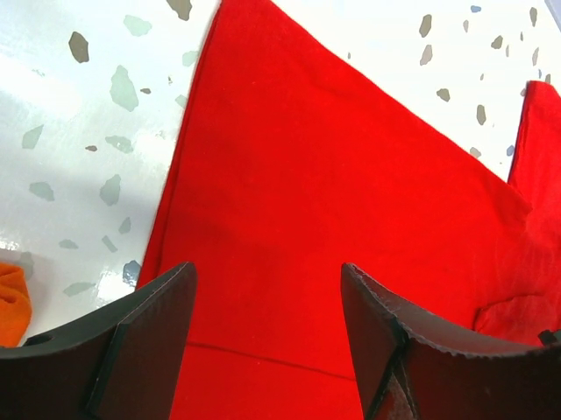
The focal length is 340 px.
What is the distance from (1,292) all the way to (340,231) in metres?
0.206

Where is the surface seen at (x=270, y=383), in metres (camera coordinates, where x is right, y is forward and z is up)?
(-0.012, 0.257, -0.129)

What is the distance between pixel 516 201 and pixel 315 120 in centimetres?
28.3

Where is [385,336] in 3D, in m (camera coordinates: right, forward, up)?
(0.025, 0.085, -0.031)

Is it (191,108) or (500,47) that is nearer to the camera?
(191,108)

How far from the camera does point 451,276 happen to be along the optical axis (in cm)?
35.2

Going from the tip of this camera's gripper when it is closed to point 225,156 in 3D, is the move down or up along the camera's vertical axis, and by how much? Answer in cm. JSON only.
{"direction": "up", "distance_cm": 6.0}

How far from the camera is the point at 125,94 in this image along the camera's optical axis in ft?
0.590

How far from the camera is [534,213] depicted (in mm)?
420

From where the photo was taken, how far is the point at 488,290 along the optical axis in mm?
393

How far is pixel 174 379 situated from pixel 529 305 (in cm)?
49.3

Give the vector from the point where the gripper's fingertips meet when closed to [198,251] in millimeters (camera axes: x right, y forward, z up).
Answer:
(-46, 65, 0)

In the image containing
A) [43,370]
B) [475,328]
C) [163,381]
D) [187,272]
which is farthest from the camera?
[475,328]

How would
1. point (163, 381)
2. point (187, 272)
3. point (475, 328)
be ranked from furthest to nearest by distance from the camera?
point (475, 328), point (187, 272), point (163, 381)

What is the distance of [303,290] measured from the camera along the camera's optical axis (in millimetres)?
259

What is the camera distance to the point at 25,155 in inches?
6.41

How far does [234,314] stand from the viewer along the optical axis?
23.2cm

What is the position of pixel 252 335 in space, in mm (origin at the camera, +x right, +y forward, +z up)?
(-24, 242, -87)

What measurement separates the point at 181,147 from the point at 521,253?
1.389 feet

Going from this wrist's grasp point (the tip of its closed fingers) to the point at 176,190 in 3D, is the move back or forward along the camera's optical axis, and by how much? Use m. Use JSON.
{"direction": "forward", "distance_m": 0.052}

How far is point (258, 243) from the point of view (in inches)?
9.17

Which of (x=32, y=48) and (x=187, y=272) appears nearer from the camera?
(x=187, y=272)

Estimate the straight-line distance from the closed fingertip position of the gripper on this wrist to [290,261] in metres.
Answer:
0.102

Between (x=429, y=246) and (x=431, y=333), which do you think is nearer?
(x=431, y=333)

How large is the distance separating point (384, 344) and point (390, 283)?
0.762 feet

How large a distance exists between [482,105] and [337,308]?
24.7 centimetres

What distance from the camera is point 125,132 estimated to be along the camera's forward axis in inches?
7.20
